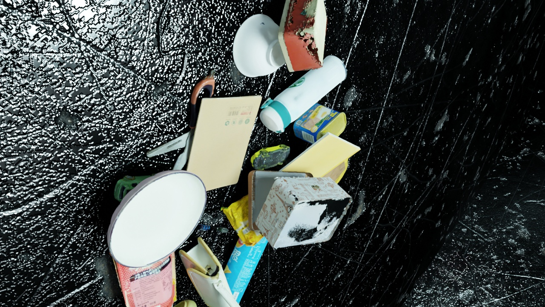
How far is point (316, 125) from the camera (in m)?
0.903
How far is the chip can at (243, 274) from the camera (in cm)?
94.8
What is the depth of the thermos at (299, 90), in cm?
85.4
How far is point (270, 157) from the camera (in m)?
0.869
